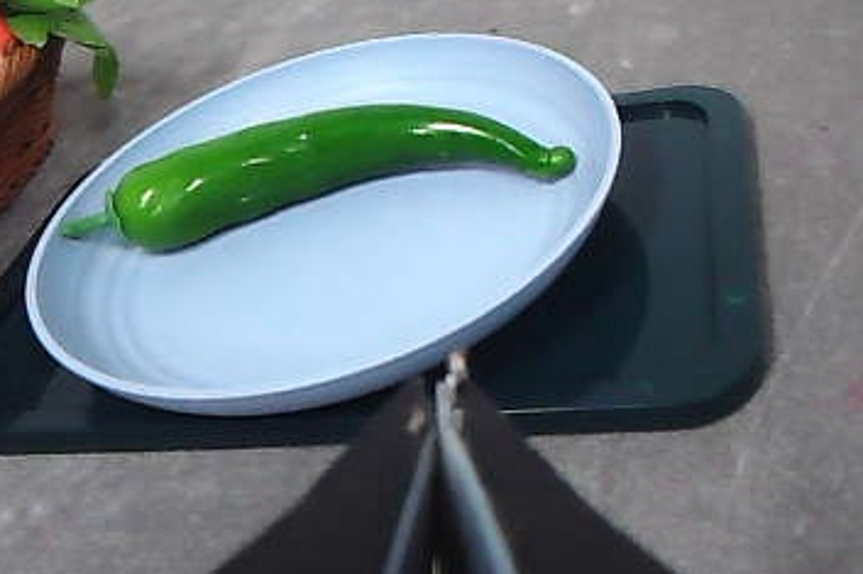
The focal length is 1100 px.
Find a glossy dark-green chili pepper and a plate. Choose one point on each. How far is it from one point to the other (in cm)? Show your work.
Glossy dark-green chili pepper: pixel (218, 184), depth ~ 38.2 cm
Plate: pixel (333, 296), depth ~ 35.3 cm
Offset across the image ~ 5.6 cm
Depth offset = 38.2 - 35.3 = 2.9 cm
Total distance = sqrt(offset across the image**2 + depth offset**2) = sqrt(5.6**2 + 2.9**2) = 6.3 cm
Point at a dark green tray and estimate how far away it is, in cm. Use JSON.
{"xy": [644, 338], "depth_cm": 30.7}
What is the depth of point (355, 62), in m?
0.440
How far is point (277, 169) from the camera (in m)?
0.385
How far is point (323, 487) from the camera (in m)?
0.099
